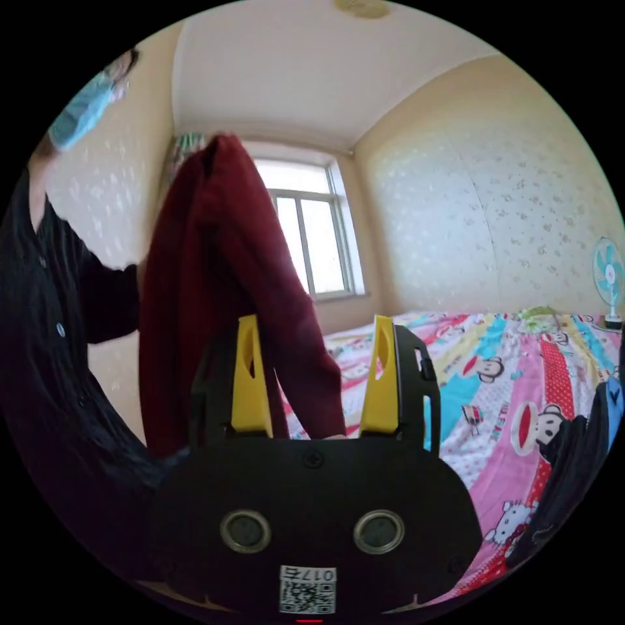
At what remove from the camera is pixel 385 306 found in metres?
2.233

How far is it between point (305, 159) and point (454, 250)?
2.299 m

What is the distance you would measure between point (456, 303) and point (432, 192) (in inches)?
44.51

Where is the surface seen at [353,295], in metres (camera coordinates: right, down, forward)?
(0.470, -0.279, 2.072)

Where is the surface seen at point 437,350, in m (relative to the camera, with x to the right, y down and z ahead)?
(0.604, 0.152, 0.764)

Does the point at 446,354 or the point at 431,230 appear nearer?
the point at 446,354

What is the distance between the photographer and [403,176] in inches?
61.03

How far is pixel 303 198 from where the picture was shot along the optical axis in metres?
2.090

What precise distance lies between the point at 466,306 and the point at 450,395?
4.511ft

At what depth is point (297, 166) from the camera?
207.4 centimetres

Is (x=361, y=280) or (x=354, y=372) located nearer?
(x=354, y=372)

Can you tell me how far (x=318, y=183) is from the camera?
7.187 feet

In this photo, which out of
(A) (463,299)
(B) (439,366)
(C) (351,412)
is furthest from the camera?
(A) (463,299)

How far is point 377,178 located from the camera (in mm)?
1878

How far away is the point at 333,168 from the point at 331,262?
1518 mm

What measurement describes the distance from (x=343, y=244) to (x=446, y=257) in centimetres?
126.9

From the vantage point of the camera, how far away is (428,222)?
1.484 metres

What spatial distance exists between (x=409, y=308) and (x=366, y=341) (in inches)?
43.84

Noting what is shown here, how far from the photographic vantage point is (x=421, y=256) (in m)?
1.665

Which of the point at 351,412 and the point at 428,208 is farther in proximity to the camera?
the point at 428,208

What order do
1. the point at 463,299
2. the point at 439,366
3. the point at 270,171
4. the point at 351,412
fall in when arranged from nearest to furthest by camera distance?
the point at 351,412 → the point at 439,366 → the point at 463,299 → the point at 270,171

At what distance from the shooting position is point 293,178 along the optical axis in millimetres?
2049

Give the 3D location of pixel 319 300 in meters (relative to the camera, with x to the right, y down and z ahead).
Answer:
(0.071, -0.199, 1.918)
